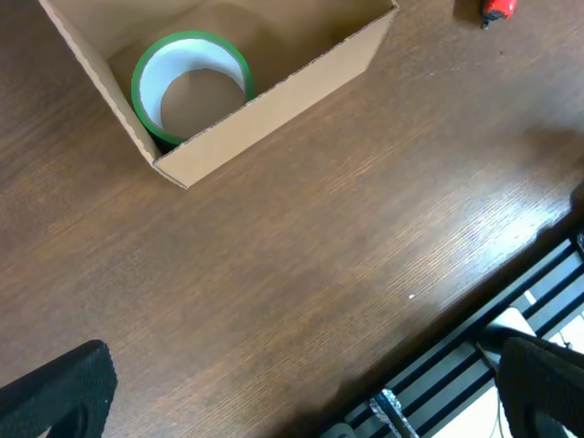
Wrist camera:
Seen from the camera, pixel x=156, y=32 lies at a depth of 0.351 m.
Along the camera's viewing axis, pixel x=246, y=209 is 0.345 m out.
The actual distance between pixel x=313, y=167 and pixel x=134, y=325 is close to 0.202 m.
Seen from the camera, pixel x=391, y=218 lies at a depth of 0.350 m.
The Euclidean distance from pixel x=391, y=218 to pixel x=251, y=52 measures 0.193 m.
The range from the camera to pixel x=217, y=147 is 0.290 m.
